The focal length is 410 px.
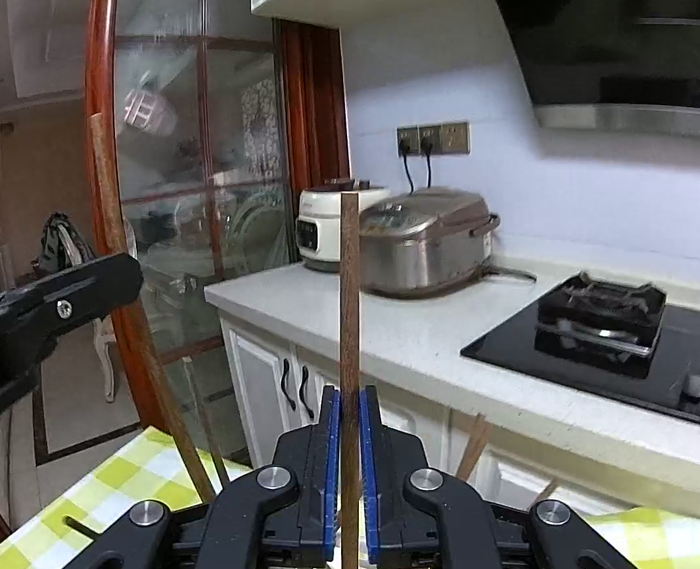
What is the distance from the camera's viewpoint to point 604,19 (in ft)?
1.718

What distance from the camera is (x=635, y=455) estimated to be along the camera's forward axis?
327 millimetres

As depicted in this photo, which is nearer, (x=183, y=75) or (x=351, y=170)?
(x=183, y=75)

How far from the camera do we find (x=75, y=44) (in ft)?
9.641

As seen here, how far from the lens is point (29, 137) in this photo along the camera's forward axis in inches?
138.47

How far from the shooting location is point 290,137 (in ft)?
4.471

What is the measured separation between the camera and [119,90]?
944mm

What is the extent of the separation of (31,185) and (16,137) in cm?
65.2

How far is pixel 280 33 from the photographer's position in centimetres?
125.1

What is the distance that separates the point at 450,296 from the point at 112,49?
1.133 m

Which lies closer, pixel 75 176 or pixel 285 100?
pixel 285 100

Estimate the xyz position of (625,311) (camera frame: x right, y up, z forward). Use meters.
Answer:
(0.435, -0.038, 0.534)

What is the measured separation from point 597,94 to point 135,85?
3.926 feet

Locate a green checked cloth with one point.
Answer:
(37, 550)

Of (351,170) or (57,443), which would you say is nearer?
(351,170)

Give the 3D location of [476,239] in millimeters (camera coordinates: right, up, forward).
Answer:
(282, 103, 876)

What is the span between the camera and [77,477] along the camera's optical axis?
1343 millimetres

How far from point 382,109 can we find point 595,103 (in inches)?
28.41
